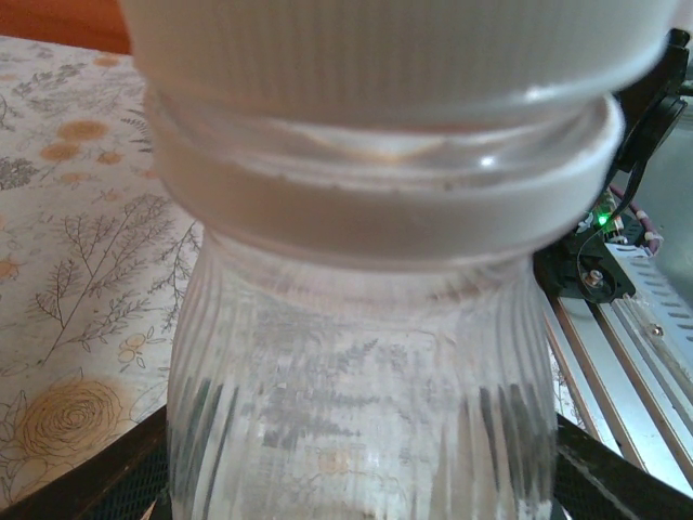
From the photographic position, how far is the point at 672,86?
263 mm

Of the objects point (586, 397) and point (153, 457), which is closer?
point (153, 457)

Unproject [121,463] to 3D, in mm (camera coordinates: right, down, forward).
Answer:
(-33, 29, 60)

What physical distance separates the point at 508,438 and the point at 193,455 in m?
0.063

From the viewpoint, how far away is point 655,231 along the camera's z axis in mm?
387

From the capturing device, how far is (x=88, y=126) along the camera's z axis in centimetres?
38.6

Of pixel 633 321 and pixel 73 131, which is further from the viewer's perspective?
pixel 73 131

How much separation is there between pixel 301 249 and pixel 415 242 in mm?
56

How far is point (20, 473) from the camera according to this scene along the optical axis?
0.173 meters

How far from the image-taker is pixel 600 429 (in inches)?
9.04

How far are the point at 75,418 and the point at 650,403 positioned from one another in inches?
12.19

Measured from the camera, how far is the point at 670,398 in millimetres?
250

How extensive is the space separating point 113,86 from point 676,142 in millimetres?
738

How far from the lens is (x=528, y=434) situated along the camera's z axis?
7.5 cm

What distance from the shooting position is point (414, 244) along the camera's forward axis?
8.26 inches

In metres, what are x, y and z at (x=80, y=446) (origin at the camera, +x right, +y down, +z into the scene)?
(-0.117, 0.083, 0.184)

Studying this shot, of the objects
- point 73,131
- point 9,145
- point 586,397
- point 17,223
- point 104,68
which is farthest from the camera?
point 104,68
